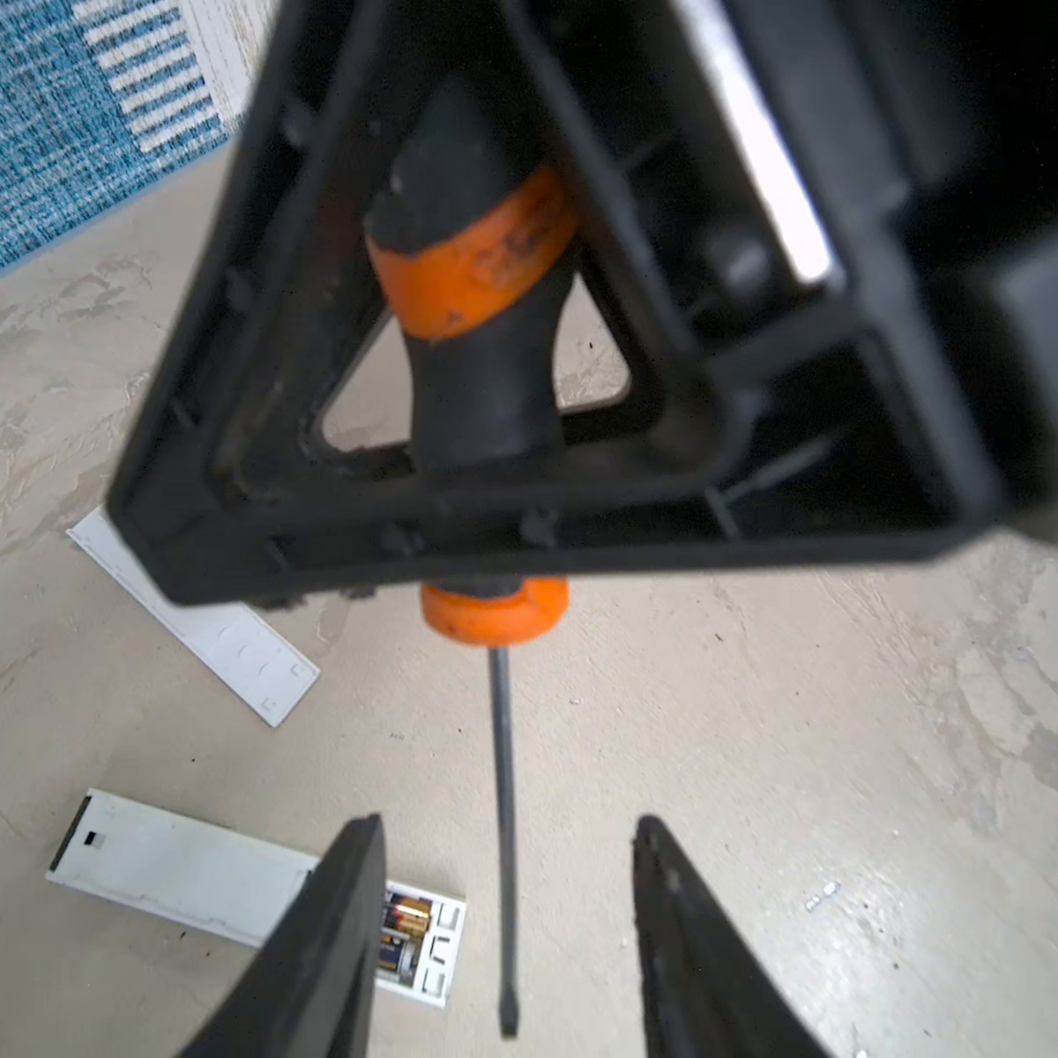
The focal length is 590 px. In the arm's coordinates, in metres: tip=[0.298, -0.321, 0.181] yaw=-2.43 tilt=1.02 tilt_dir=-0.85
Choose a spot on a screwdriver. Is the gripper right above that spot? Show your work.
Screwdriver: pixel (467, 222)
Where the gripper would land: (498, 884)
Error right in the picture ~ -0.002 m
Error up in the picture ~ 0.044 m
Picture right, in the arm's axes = (cos(yaw), sin(yaw)) = (cos(-2.43), sin(-2.43)) = (-0.757, -0.653)
Picture up, in the arm's axes = (-sin(yaw), cos(yaw)) = (0.653, -0.757)
Move = error right * picture right + error up * picture up = -0.002 * (-0.757, -0.653) + 0.044 * (0.653, -0.757) = (0.030, -0.032) m
New position = tip + move = (0.298, -0.321) + (0.030, -0.032) = (0.328, -0.353) m
Distance to move = sqrt(0.030**2 + (-0.032)**2) = 0.044 m
Lined up (within 0.02 m)? 0.044 >= 0.02, so no
